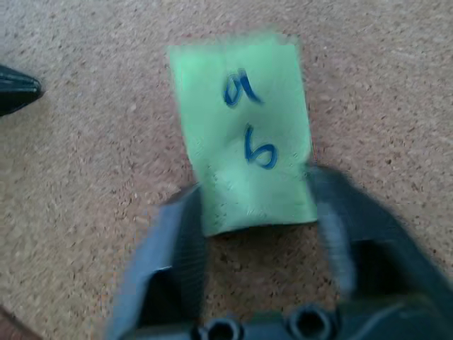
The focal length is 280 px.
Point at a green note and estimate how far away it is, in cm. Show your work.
Location: (245, 132)
Endpoints: (185, 142), (309, 123)
Span in pixels = √((309 − 185)² + (142 − 123)²) = 125 px
True span ≈ 4.9 cm
Distance = focal length × true span / span in pixels = 280 × 4.9 / 125 = 11.0 cm
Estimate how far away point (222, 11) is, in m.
0.15
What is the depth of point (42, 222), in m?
0.12
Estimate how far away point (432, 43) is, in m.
0.12
